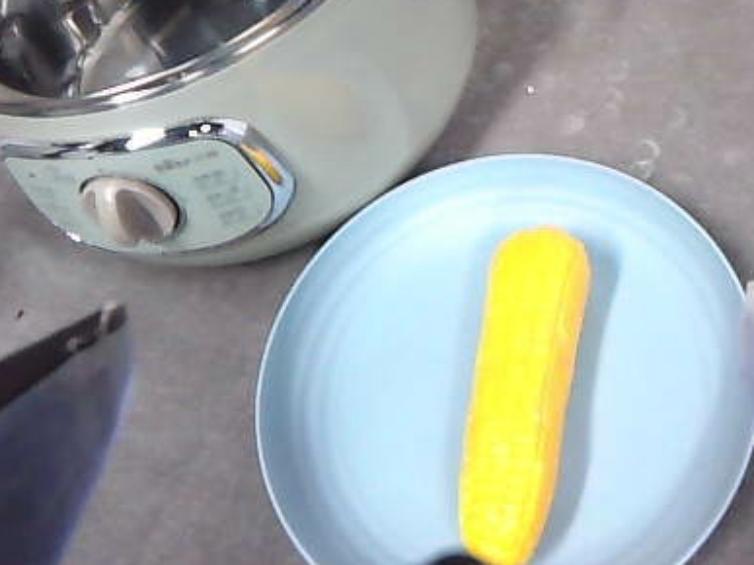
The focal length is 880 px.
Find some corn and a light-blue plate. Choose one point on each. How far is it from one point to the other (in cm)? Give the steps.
Corn: pixel (538, 269), depth ≈ 34.8 cm
Light-blue plate: pixel (365, 375), depth ≈ 37.8 cm
Offset across the image ≈ 8.7 cm
Depth offset = 37.8 - 34.8 = 3.0 cm
Total distance = √(offset across the image² + depth offset²) = √(8.7² + 3.0²) = 9.2 cm
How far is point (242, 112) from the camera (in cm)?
34.4
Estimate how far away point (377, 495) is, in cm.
34.5
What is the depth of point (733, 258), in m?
0.373
